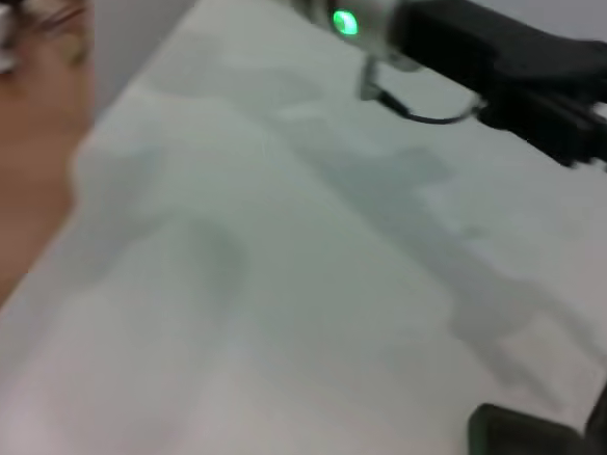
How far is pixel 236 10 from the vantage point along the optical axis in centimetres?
65.9

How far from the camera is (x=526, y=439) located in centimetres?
35.8

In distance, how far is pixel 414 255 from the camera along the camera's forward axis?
0.47 meters

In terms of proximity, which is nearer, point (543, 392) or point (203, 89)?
point (543, 392)

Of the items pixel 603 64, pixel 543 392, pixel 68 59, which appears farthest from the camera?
pixel 68 59

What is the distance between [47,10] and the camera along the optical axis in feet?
5.95

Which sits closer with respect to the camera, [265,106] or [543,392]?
[543,392]

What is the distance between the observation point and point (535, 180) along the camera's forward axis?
0.59m

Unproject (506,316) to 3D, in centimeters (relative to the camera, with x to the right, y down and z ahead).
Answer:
(14.2, 6.2, 44.3)

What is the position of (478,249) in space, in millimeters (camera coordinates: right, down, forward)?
(137, 17, 493)

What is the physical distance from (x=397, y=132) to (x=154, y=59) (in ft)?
0.75

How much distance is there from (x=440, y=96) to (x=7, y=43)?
1.40 meters

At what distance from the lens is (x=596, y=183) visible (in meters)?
0.61

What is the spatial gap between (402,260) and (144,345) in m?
0.20

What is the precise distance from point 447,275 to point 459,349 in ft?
0.23

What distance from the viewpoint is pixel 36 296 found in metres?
0.36

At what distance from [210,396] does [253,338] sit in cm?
4.6

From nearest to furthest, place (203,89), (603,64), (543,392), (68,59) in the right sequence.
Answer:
(603,64)
(543,392)
(203,89)
(68,59)

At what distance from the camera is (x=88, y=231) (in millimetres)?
400

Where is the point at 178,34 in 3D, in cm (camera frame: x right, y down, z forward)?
(-11.8, -18.1, 59.3)

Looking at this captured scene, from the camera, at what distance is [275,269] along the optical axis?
0.42 m

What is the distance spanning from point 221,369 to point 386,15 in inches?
8.27

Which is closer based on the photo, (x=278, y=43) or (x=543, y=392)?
(x=543, y=392)
